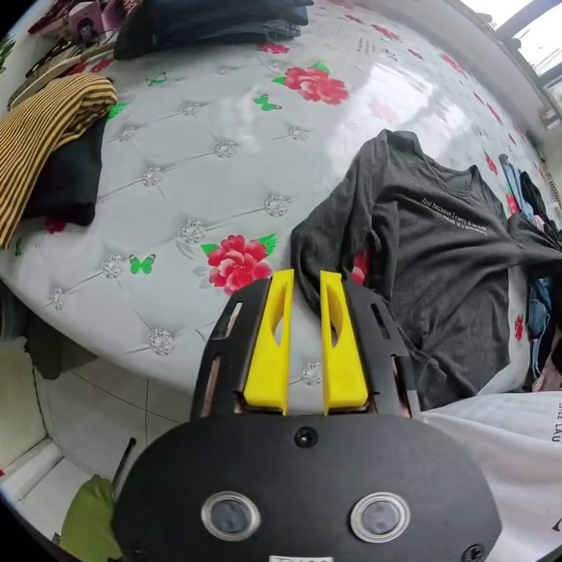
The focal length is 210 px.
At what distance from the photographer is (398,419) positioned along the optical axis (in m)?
0.047

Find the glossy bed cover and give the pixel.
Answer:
(398, 77)

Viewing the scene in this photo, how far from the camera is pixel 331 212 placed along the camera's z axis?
0.905 ft

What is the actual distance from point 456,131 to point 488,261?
41.0 centimetres

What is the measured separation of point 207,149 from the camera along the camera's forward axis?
10.61 inches

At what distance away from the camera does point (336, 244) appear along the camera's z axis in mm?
276

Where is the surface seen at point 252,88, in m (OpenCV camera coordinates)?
(-0.065, -0.351, 0.293)

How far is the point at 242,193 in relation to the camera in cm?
27.0

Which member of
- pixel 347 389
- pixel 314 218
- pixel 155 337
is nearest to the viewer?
pixel 347 389

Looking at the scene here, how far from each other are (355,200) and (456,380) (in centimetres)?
36.8

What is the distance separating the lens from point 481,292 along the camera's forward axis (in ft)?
1.020

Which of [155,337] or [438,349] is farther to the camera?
[438,349]

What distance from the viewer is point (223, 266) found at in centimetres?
25.7

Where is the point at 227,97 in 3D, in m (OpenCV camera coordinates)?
(-0.107, -0.317, 0.284)

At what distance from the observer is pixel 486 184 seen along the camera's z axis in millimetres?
364

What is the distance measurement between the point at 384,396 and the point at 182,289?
24.2cm

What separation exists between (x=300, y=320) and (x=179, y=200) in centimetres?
22.3

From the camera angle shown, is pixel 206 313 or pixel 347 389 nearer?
pixel 347 389
